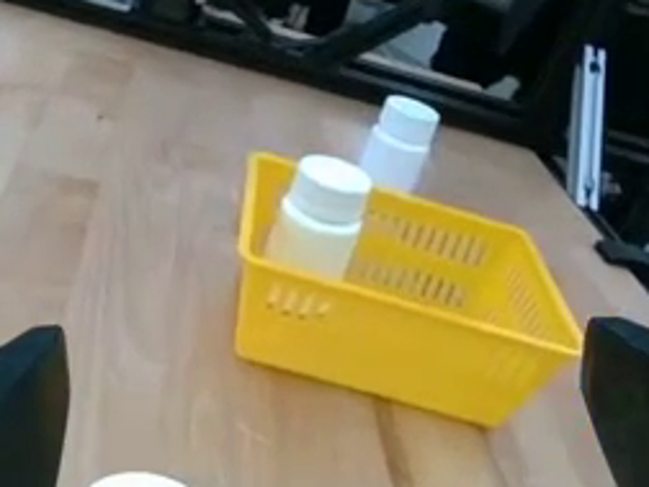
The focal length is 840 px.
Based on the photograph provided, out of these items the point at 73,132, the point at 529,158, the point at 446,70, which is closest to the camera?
the point at 73,132

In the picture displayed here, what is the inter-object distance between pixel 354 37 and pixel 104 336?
42.8 centimetres

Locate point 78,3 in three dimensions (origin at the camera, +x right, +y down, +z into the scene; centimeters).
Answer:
(-19.7, -19.1, 64.4)

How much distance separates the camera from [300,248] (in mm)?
376

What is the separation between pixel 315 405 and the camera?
13.79 inches

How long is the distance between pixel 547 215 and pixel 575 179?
2.90 inches

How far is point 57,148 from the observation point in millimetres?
461

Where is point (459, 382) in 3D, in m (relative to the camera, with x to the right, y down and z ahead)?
(0.056, 0.058, 0.362)

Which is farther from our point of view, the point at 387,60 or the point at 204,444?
the point at 387,60

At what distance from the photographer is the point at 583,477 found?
0.371 metres

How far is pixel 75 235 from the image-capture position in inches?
15.46

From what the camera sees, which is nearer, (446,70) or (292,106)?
(292,106)

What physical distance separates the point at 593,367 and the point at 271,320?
0.248 meters

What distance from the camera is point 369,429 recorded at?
0.350 metres

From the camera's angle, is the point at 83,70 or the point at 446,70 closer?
the point at 83,70

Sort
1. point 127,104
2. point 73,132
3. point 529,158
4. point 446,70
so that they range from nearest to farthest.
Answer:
1. point 73,132
2. point 127,104
3. point 529,158
4. point 446,70

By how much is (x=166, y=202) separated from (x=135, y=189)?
1.8 cm

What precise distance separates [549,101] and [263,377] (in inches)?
18.07

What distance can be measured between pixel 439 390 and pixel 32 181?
0.227 m

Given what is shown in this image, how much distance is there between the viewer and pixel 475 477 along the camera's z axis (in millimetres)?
347

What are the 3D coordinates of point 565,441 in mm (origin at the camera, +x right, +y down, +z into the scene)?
(106, 88, 389)

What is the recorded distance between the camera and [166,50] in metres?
0.656

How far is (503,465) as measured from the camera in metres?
0.361
